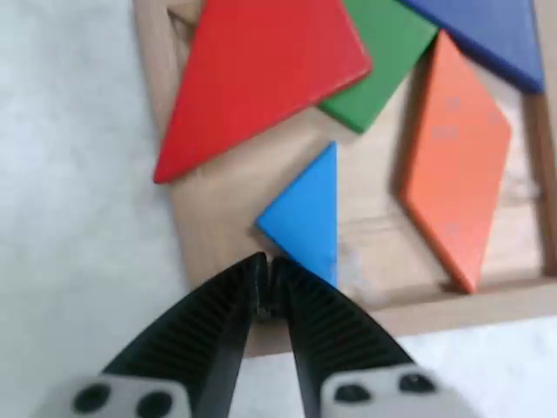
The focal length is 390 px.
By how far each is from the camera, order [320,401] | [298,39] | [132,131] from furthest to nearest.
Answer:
[132,131]
[298,39]
[320,401]

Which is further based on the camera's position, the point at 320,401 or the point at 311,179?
the point at 311,179

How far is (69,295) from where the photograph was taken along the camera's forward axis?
14.1 centimetres

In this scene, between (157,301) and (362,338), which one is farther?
(157,301)

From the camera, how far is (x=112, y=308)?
139 millimetres

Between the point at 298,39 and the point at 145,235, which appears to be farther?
the point at 145,235

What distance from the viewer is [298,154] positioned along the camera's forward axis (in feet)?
0.423

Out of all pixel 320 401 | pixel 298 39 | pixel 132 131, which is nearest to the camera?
pixel 320 401

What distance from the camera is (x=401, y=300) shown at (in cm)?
12.9

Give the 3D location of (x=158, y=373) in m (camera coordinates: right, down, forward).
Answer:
(-0.026, 0.034, 0.081)

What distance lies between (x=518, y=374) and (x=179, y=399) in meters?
0.111

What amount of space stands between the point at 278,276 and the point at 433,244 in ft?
0.160

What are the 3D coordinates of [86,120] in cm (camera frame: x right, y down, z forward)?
(-6.9, -3.1, 13.6)

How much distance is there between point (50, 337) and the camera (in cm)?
14.2

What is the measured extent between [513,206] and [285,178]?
0.239 feet

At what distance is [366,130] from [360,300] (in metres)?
0.055

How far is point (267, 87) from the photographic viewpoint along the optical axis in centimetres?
11.1

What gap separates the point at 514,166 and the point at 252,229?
0.281 ft

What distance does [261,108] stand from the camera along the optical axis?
0.111 m

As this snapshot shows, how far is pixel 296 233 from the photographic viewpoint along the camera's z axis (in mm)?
124

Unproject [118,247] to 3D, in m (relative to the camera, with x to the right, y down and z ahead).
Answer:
(-0.059, 0.013, 0.138)

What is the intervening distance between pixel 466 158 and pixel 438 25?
0.040 meters

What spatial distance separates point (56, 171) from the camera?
0.138m
